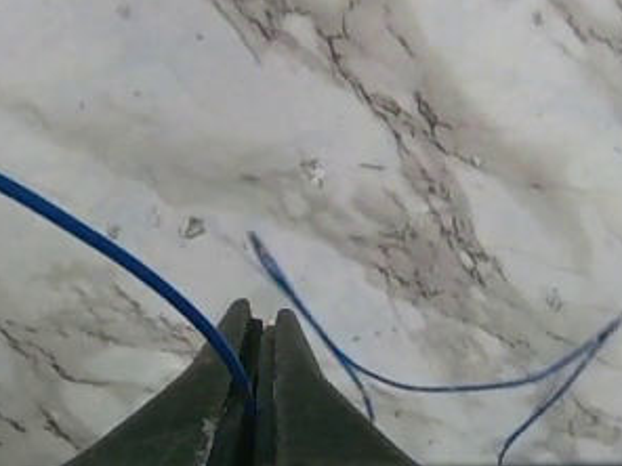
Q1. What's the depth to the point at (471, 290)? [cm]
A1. Approximately 28.9 cm

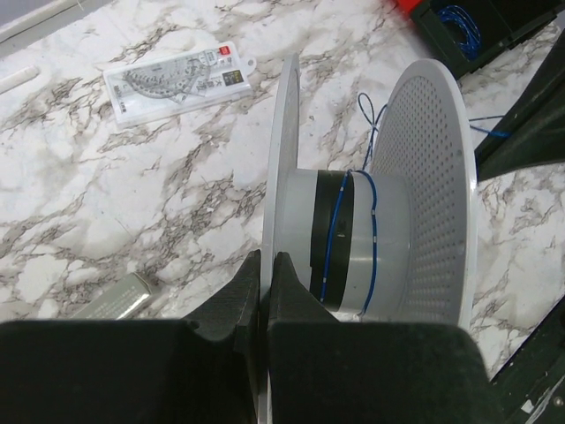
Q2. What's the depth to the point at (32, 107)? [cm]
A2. Approximately 41.7 cm

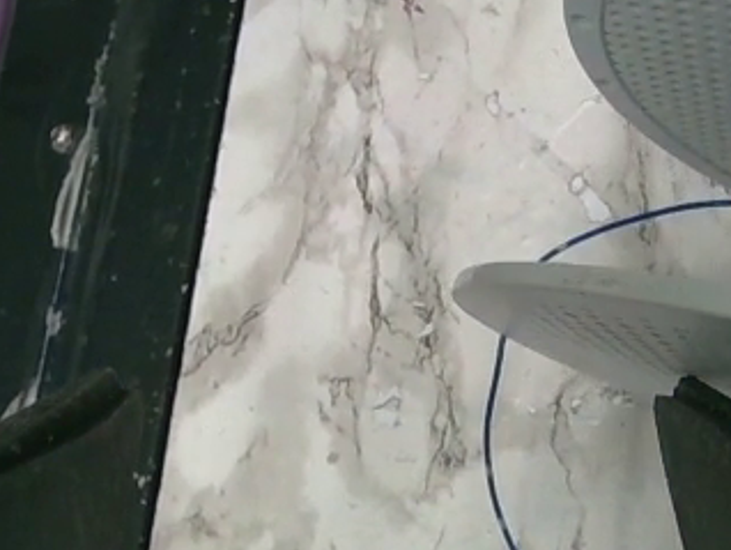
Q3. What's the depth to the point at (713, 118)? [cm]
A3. Approximately 17.5 cm

